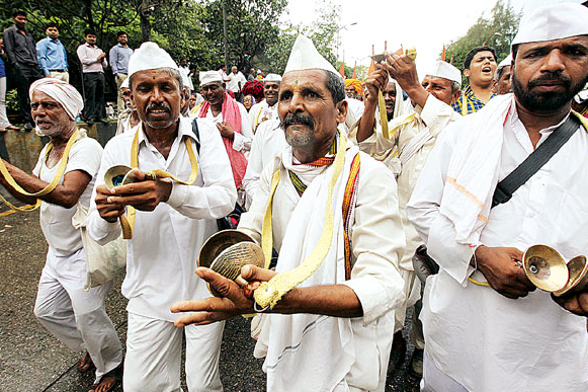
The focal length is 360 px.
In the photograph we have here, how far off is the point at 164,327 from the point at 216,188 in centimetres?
92

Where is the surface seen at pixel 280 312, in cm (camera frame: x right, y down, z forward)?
(-4, 38, 118)

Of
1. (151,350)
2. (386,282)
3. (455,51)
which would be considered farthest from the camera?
(455,51)

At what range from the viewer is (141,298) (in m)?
2.30

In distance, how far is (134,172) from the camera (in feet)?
5.62

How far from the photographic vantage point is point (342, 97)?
1892 mm

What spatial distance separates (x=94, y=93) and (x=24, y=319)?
826cm

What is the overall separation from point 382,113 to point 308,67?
3.79 feet

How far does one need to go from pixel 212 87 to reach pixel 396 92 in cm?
259

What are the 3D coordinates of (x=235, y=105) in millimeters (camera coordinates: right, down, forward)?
(-837, -1290, 5209)

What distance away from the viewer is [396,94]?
12.0 ft

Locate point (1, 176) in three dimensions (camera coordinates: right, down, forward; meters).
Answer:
(-1.86, -0.12, 2.35)

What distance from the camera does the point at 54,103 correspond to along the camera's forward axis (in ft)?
9.18

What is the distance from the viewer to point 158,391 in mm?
2178

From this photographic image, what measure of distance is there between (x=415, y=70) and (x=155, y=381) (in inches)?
102

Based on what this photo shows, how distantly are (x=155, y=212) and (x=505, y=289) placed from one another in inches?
77.0

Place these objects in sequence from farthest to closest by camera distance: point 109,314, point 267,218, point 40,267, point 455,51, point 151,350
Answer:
point 455,51 → point 40,267 → point 109,314 → point 151,350 → point 267,218

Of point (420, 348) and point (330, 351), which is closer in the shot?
point (330, 351)

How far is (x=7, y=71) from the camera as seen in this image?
9.41 m

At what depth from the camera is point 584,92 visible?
2.75 metres

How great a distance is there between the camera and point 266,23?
27.3 meters

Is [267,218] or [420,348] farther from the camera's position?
[420,348]

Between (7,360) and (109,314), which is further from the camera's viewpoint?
(109,314)
